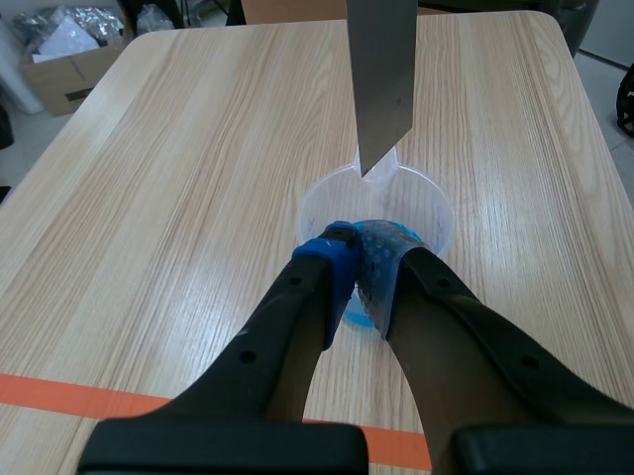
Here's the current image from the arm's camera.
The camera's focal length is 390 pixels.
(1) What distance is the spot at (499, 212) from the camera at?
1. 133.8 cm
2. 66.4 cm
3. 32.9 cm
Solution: 3.
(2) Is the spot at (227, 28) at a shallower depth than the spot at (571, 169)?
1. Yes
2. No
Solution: 2.
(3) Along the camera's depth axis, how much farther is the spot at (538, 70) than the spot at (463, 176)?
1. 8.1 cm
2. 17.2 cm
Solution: 1.
